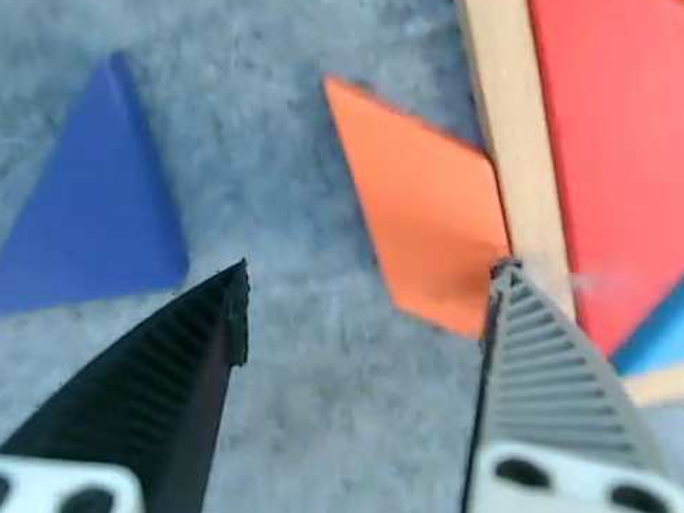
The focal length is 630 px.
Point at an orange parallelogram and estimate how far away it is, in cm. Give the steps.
Position in the image: (425, 189)
Edge pixels: (365, 217), (494, 177)
Apparent size = √((494 - 365)² + (217 - 177)²) = 135 px
True size ≈ 2.4 cm
Distance = focal length × true size / apparent size = 630 × 2.4 / 135 = 11.2 cm
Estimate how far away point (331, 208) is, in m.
0.124
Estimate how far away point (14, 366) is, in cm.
14.3
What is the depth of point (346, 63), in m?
0.112
